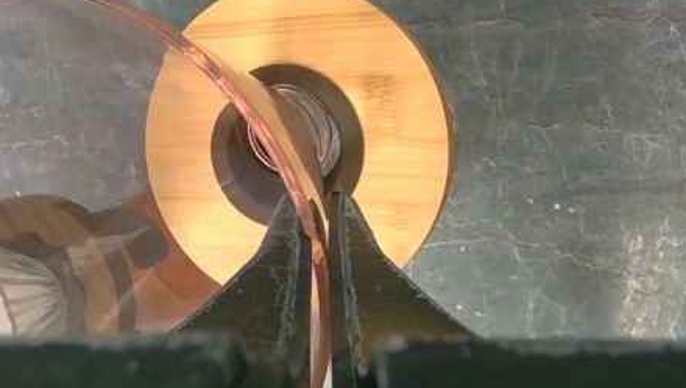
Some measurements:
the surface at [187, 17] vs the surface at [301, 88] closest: the surface at [301, 88]
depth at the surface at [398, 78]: 8.9 inches
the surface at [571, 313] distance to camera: 14.2 inches
